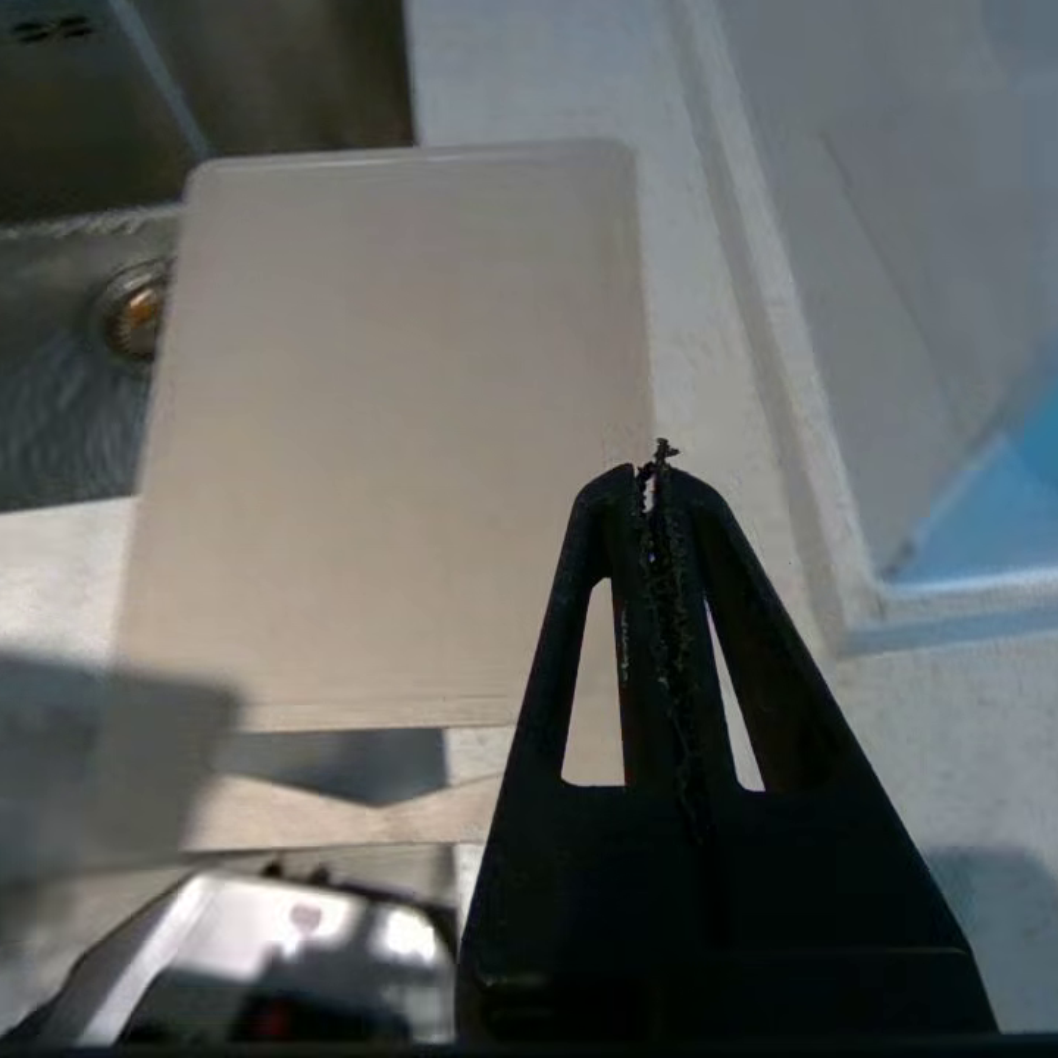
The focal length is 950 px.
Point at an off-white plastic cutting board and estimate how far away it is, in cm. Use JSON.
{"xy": [407, 379], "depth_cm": 50.7}
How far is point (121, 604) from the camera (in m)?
0.47
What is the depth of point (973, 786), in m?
0.40
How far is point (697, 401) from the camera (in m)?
0.48
